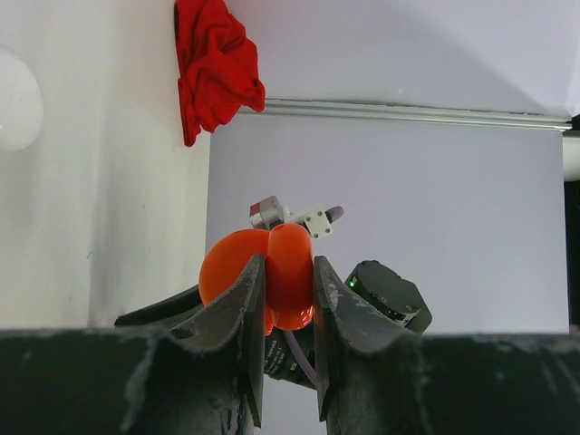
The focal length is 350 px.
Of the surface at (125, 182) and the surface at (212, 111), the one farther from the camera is the surface at (212, 111).
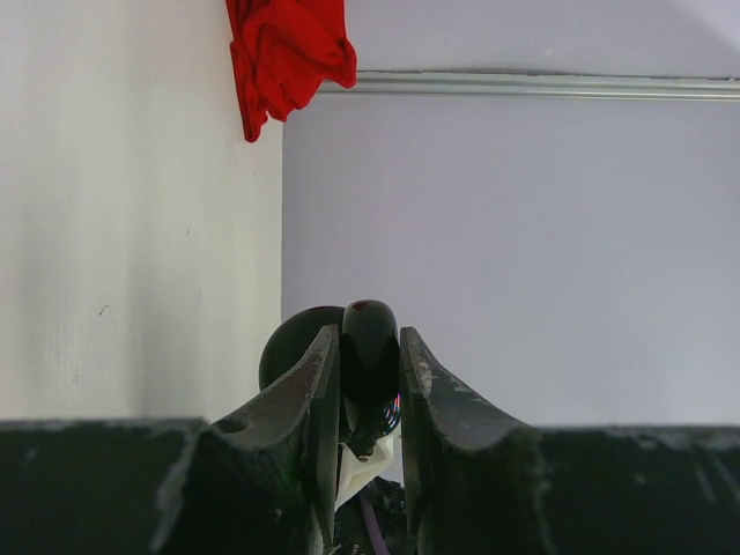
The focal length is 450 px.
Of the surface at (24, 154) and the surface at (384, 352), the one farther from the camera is the surface at (24, 154).
